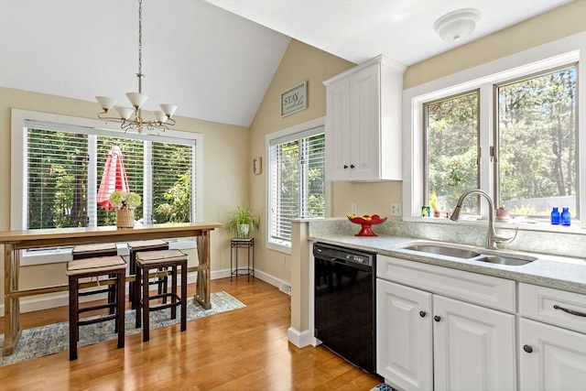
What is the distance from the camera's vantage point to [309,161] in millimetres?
3768

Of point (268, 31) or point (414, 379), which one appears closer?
point (414, 379)

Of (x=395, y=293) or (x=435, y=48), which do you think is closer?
(x=395, y=293)

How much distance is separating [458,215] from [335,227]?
42.0 inches

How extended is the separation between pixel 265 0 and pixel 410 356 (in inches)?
90.7

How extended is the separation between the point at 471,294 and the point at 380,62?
72.6 inches

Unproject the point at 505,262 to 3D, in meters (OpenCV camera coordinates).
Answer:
(1.30, 0.41, 1.89)

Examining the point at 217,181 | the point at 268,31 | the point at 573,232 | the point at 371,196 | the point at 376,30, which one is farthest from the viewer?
the point at 217,181

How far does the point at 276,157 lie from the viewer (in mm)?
4418

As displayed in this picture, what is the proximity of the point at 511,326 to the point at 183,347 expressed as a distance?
2.33 m

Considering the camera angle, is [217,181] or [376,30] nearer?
[376,30]

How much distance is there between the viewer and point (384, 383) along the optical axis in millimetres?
2053

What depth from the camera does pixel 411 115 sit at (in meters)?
2.64

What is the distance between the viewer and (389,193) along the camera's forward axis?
2803mm

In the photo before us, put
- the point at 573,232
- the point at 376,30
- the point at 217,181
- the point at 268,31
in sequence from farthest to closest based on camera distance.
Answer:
the point at 217,181 > the point at 268,31 > the point at 376,30 > the point at 573,232

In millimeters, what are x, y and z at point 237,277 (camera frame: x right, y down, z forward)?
(-835, 1243, 4664)

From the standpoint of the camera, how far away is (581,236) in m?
1.75

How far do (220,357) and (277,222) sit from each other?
2.19 m

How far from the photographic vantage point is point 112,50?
336cm

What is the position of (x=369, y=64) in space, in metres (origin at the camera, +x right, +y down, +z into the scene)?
(0.63, -1.09, 2.57)

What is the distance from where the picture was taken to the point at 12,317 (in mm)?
2512

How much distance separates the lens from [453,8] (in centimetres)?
188

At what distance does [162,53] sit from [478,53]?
3.20m
